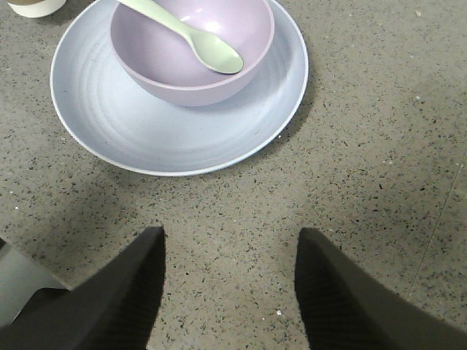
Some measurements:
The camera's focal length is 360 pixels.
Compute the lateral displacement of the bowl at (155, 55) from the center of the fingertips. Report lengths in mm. 68 mm left
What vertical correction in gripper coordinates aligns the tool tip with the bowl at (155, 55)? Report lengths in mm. 45 mm up
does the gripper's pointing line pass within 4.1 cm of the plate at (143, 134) no
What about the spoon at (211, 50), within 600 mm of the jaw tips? yes
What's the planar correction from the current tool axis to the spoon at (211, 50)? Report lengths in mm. 17 mm left, 48 mm up
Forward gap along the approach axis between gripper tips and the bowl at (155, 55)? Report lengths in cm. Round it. 24 cm
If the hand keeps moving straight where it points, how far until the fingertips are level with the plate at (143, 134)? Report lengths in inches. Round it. 8 in
